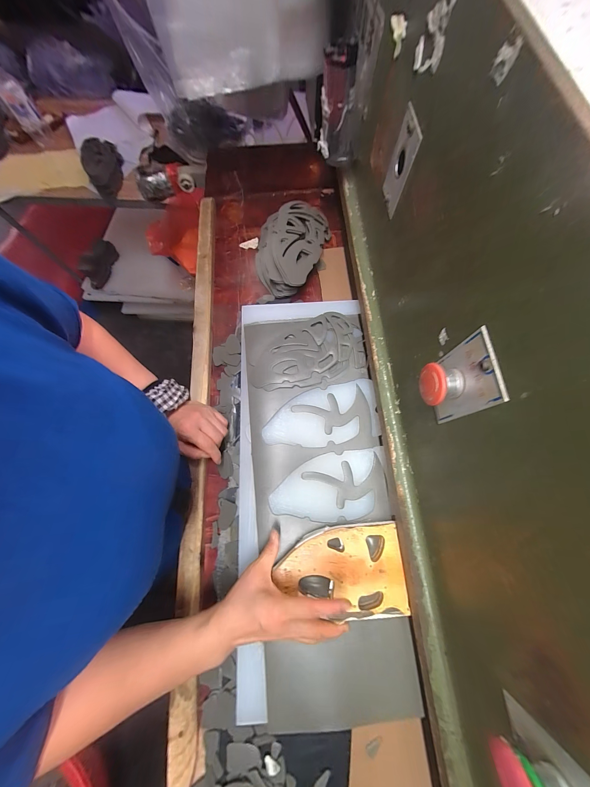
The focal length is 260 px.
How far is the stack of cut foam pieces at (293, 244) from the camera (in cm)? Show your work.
Endpoints: (317, 208), (265, 288)
True span ≈ 20.6 cm
Span in pixels = √((317 − 265)² + (288 − 208)²) = 95 px
Depth = focal length × true span / span in pixels = 260 × 20.6 / 95 = 56.4 cm
